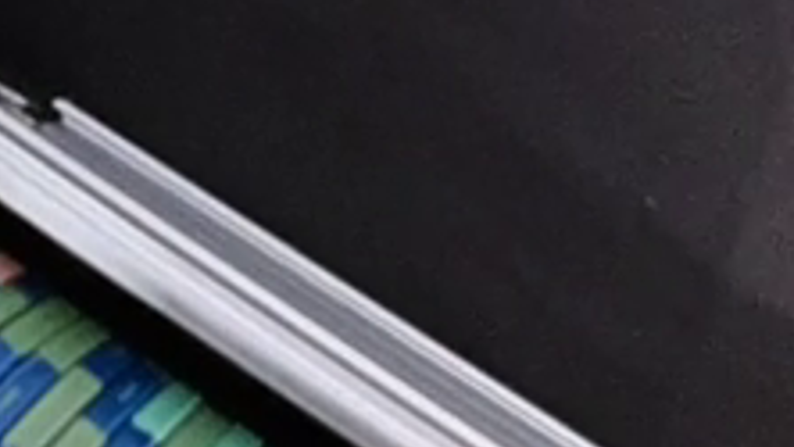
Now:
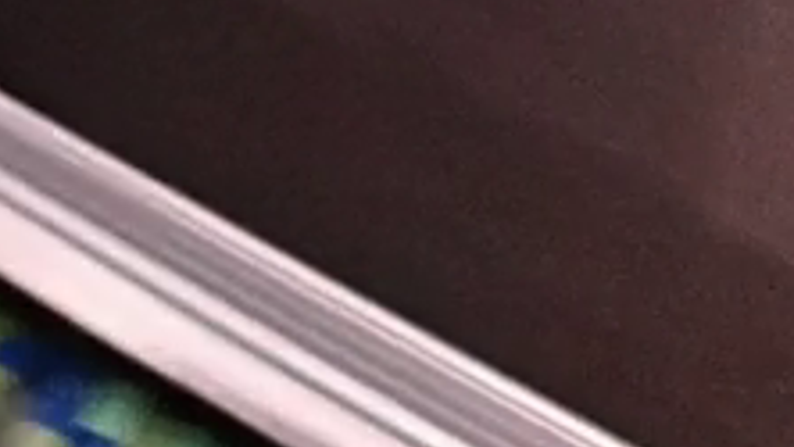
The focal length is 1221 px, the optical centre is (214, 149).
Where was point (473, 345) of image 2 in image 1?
[508, 378]
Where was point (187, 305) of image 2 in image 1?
[287, 326]
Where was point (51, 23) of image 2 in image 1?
[129, 47]
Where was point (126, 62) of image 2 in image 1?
[201, 91]
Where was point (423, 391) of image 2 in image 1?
[477, 418]
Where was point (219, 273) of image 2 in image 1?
[297, 298]
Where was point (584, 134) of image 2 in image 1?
[627, 193]
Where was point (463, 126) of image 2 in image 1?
[516, 178]
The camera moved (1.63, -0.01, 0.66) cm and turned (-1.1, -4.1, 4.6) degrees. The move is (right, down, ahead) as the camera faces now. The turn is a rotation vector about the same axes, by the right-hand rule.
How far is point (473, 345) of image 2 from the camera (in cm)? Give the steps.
Match in image 1: (508, 378)
Lens distortion: too large to triangulate
Estimated depth ≈ 11.6 cm
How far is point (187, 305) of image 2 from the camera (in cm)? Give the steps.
Match in image 1: (287, 326)
Lens distortion: small
With the camera's turn undone = (287, 326) rotated by (1.1, 4.1, -4.6) degrees = (388, 293)
Parallax in x = 388 − 187 = 201 px
Pixels from centre = 388 − 214 = 174 px
Depth = (focal length × move right − pixels from centre × move ahead) ÷ parallax = (1221 × 1.63 − 174 × 0.66) ÷ 201 = (1990.23 − 114.84) ÷ 201 = 1875.39 ÷ 201 = 9.3 cm
